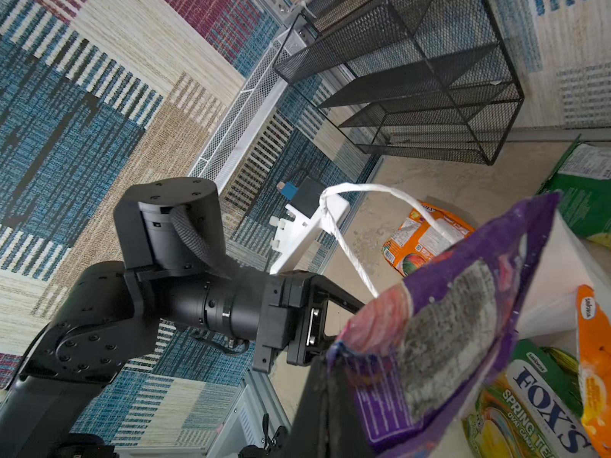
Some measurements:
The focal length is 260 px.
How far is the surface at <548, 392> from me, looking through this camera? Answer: approximately 24.8 centimeters
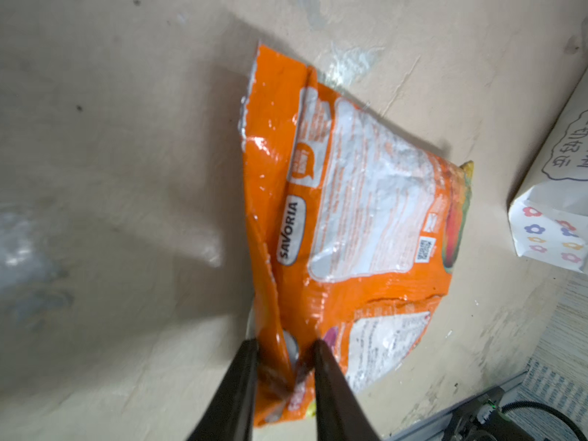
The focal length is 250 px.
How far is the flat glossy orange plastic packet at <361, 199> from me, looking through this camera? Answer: approximately 9.1 centimeters
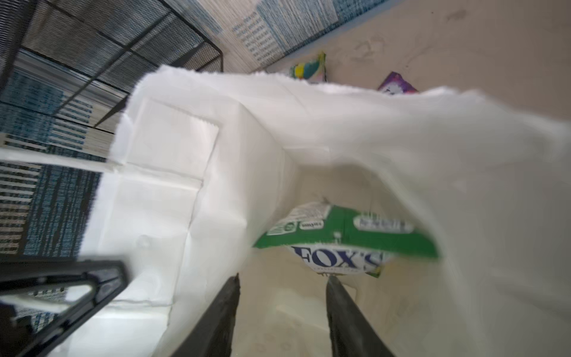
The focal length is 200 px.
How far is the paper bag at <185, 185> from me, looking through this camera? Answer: approximately 13.0 centimeters
